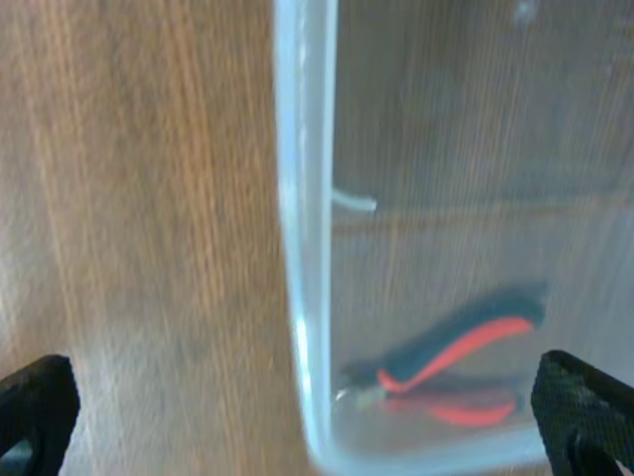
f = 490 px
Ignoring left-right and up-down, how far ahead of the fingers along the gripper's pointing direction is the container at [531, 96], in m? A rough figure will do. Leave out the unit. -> 0.11
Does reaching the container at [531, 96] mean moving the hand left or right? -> right
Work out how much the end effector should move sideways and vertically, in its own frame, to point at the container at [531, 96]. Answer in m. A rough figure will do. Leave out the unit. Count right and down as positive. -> [0.09, -0.03]
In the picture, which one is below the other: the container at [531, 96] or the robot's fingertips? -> the robot's fingertips
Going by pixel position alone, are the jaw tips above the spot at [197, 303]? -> no
